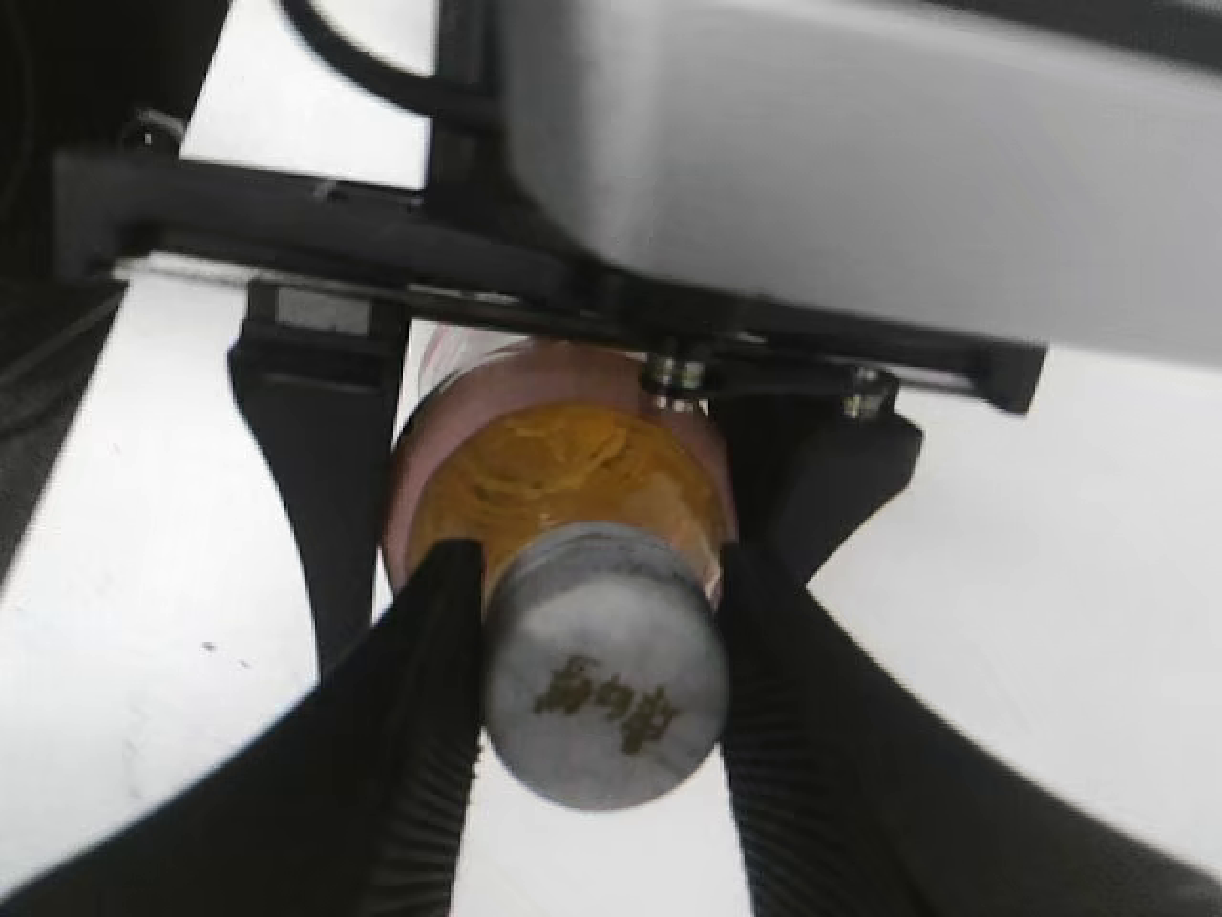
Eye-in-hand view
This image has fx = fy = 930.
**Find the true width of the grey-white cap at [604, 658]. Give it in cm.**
2.6 cm

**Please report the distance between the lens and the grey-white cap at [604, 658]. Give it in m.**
0.101 m

